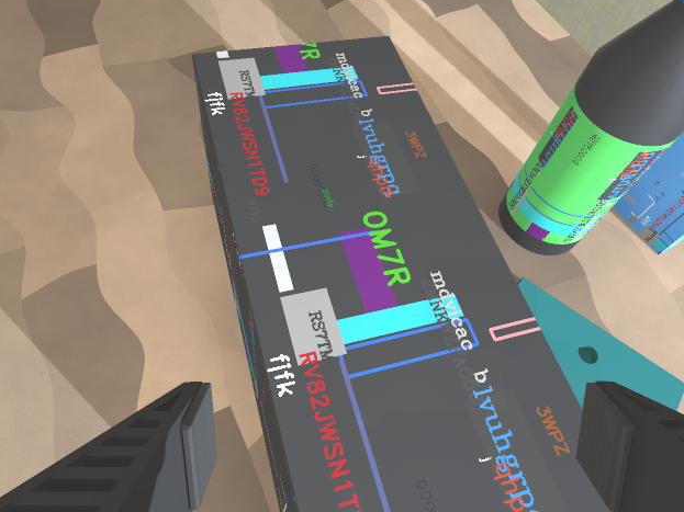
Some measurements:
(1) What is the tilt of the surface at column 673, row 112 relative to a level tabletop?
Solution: 65 degrees.
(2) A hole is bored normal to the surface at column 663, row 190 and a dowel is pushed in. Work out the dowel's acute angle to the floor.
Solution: 0 degrees.
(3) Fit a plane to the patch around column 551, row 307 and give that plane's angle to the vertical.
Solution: 90 degrees.
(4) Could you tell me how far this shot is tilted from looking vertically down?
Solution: 32 degrees.
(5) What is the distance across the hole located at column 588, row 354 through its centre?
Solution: 12 millimeters.
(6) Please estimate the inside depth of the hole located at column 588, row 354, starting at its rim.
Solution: 7 millimeters.
